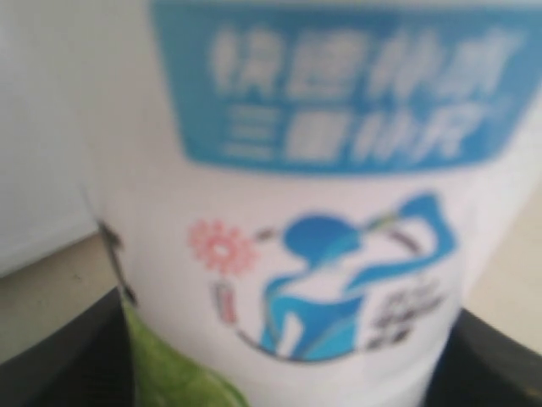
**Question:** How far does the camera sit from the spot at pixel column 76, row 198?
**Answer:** 18.7 cm

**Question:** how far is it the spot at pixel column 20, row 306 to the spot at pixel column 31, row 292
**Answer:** 0.6 cm

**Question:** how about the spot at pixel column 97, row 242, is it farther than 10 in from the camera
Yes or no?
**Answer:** No

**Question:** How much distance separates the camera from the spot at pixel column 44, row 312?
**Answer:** 14.9 cm

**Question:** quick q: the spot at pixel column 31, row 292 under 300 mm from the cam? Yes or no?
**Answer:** Yes

